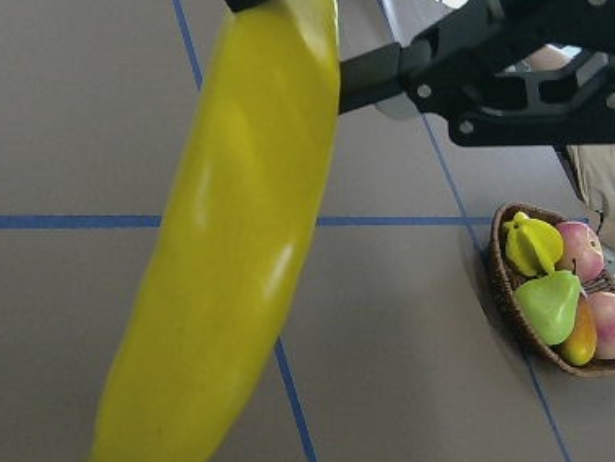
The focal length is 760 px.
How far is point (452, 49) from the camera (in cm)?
24.3
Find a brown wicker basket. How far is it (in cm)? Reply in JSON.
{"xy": [504, 278], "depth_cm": 88.0}
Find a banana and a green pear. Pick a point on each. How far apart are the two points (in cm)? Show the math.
Banana: pixel (216, 294), depth ~ 20.3 cm
Green pear: pixel (548, 297), depth ~ 87.6 cm
Gap across the image ~ 34.4 cm
Depth gap = 87.6 - 20.3 = 67.3 cm
Distance = sqrt(gap across the image**2 + depth gap**2) = sqrt(34.4**2 + 67.3**2) = 75.6 cm
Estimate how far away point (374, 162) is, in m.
0.882
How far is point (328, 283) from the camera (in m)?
0.718
